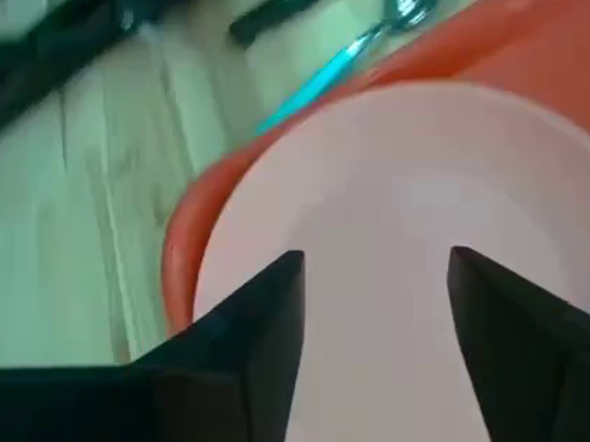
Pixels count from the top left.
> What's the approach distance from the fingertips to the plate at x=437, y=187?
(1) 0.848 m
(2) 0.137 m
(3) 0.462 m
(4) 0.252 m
2
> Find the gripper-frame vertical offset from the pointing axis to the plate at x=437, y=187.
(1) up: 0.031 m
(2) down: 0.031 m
2
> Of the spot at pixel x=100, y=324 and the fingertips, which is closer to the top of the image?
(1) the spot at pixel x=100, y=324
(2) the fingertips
2
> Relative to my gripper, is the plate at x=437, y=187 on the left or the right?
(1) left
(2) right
2
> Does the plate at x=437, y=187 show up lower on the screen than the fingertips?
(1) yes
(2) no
2
